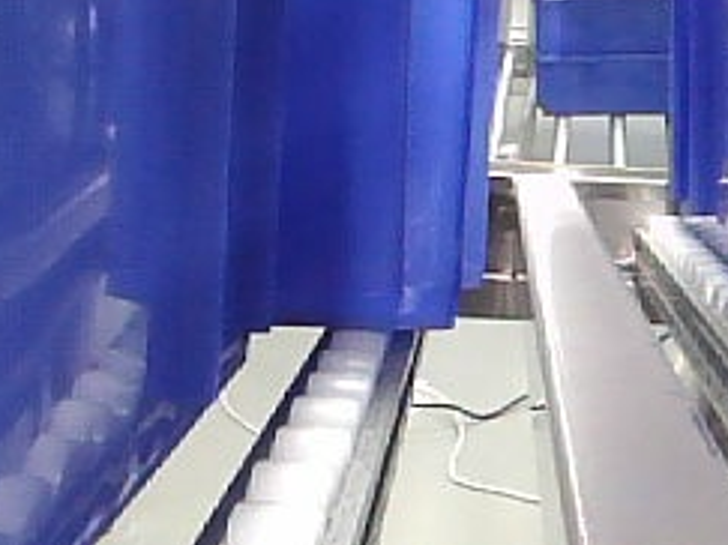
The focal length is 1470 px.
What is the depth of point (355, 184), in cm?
56.5
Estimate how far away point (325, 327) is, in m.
0.610
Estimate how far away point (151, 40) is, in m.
0.323
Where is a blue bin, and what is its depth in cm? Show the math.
Pixel: (393, 55)
Edge pixels: (294, 102), (490, 120)
Size in the image = √((490 − 294)² + (120 − 102)²) = 197 px
True size ≈ 7.5 cm
Depth = focal length × true size / size in the image = 1470 × 7.5 / 197 = 56.0 cm
